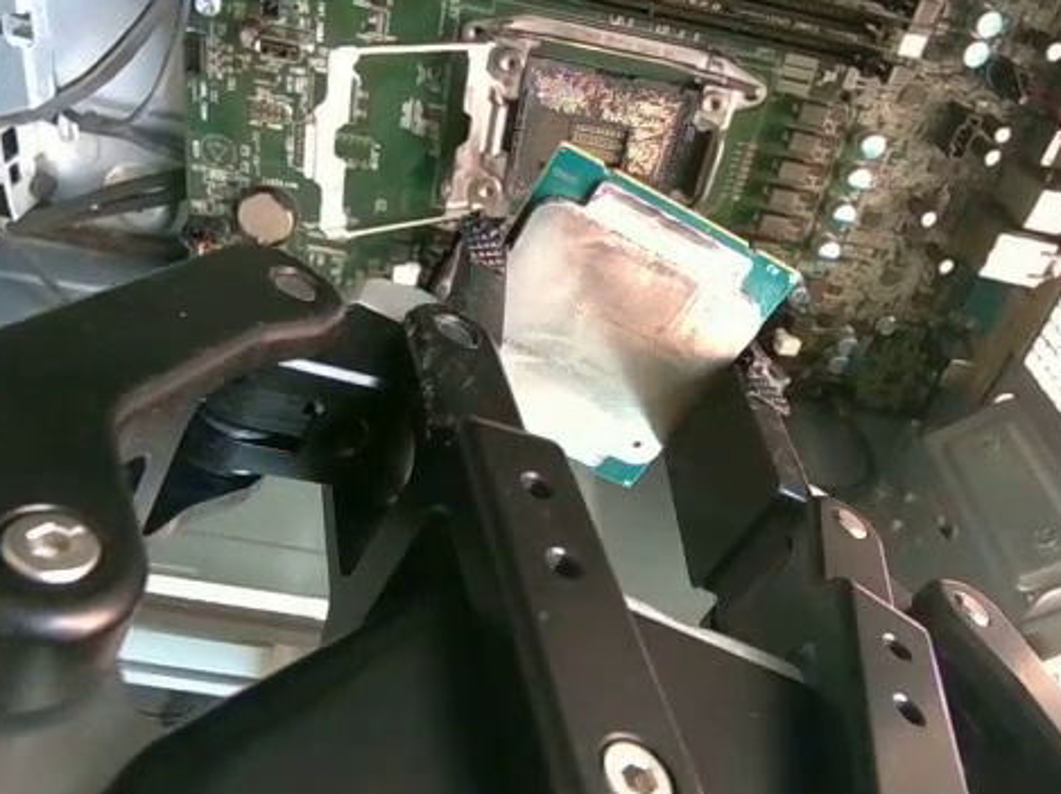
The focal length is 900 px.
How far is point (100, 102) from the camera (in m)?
0.325
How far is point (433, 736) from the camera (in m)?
0.066
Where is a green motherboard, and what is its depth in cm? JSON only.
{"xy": [779, 32], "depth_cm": 29.0}
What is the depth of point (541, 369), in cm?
15.0
